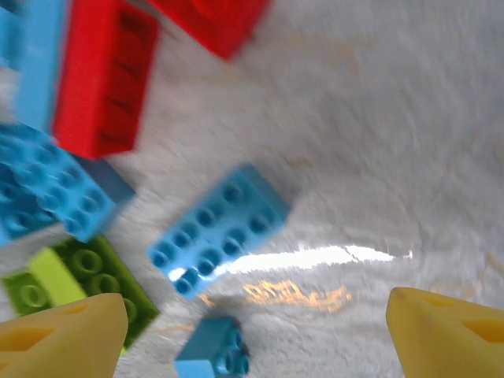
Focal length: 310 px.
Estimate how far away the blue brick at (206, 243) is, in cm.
14.5
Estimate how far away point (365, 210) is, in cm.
13.6
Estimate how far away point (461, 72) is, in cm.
11.6
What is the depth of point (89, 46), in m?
0.117
